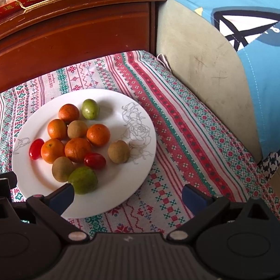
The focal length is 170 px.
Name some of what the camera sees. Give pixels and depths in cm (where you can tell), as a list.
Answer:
- white plate [142,165]: 19.9 cm
- dark wooden cabinet [49,50]: 26.9 cm
- red packet [21,1]

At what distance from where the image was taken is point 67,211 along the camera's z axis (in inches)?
6.41

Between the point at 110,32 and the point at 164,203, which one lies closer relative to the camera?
the point at 164,203

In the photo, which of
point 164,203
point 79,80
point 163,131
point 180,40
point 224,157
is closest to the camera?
point 164,203

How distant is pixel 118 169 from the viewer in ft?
0.658

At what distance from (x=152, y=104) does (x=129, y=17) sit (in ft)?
0.636

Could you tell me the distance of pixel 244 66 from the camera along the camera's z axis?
0.169 metres

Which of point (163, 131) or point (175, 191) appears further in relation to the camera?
point (163, 131)

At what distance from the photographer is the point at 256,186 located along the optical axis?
0.592 feet

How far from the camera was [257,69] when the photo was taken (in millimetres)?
155

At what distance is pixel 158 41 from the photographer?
35.0cm

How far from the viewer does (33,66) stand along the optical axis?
0.278m

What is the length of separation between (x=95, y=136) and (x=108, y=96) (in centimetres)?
8.9

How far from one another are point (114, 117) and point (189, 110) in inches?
4.50

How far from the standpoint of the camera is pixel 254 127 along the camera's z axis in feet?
0.630

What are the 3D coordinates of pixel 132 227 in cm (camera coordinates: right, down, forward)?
(-0.7, 9.4, 16.8)

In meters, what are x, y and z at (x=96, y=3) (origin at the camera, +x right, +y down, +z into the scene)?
(-0.071, -0.242, 0.226)

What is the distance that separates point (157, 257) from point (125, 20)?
36.9 centimetres
